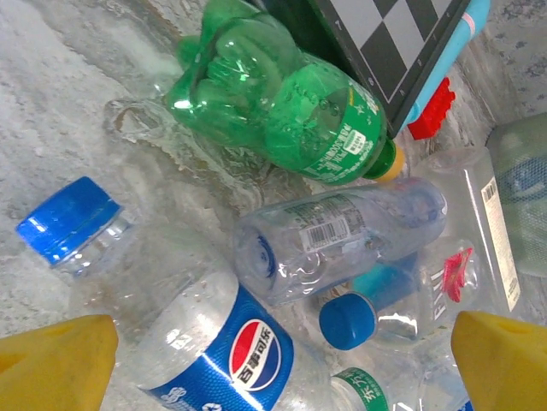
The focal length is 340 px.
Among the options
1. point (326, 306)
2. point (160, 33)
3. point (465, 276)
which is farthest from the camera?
point (465, 276)

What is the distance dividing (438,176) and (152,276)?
261 mm

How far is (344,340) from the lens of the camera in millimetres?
197

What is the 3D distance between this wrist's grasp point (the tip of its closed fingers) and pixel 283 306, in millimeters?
125

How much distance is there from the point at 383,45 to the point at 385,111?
1.79 inches

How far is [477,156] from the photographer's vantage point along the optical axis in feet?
0.92

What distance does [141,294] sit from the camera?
11.6 cm

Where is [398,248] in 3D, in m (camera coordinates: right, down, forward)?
(0.077, 0.027, 0.212)

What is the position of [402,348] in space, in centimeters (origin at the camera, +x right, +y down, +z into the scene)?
(8.3, 9.5, 22.2)

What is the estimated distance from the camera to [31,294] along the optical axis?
0.436 ft

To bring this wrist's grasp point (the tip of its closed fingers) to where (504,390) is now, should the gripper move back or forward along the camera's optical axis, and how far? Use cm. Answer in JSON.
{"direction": "back", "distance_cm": 2.1}

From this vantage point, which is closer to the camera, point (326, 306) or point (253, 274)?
point (253, 274)

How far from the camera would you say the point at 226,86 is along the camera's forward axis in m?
0.13

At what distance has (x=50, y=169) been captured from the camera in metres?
0.14

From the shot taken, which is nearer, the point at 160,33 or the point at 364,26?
the point at 160,33

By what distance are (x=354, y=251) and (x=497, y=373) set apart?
0.10m

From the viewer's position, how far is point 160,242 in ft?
0.41

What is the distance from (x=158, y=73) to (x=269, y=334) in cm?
13.7

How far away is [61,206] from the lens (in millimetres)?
108

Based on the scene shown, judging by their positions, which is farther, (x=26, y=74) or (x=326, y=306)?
(x=326, y=306)

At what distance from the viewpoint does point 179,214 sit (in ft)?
0.57

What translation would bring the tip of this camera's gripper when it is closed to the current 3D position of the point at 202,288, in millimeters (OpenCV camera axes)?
(-29, -5, 32)

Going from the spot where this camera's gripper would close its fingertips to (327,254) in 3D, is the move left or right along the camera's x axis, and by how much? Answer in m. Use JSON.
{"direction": "right", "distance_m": 0.023}

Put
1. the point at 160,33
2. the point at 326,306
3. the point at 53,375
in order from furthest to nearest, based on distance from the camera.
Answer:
the point at 326,306 → the point at 160,33 → the point at 53,375

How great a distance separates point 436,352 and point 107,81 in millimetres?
256

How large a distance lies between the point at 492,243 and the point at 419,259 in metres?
0.11

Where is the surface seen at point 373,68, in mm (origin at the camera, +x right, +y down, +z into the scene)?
(62, -89, 215)
